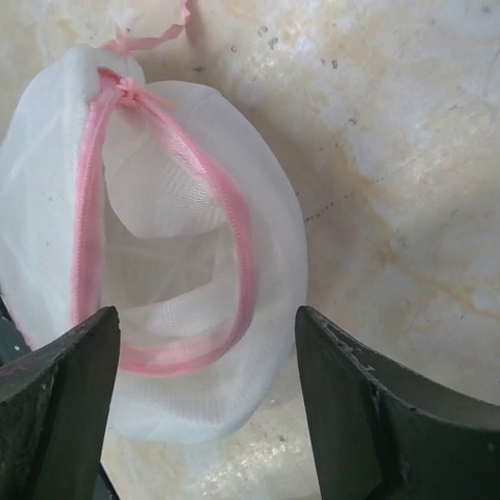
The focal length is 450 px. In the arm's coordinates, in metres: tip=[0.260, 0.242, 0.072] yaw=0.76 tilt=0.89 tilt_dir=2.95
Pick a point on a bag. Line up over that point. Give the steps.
Bag: at (158, 265)
Where the gripper would land: (238, 301)
Gap right in the picture ≈ -0.035 m
Gap up in the picture ≈ 0.010 m
Picture right, in the arm's axes = (cos(yaw), sin(yaw)) = (cos(0.76), sin(0.76)) = (0.725, 0.689)
Picture up, in the arm's axes = (-sin(yaw), cos(yaw)) = (-0.689, 0.725)
Move = gap right × picture right + gap up × picture up = -0.035 × (0.725, 0.689) + 0.010 × (-0.689, 0.725) = (-0.032, -0.017) m
Goal = tip + move = (0.260, 0.242) + (-0.032, -0.017) = (0.228, 0.225) m
Length of the move = √((-0.032)² + (-0.017)²) = 0.036 m
Lined up already (within 0.02 m)? 0.036 ≥ 0.02, so no
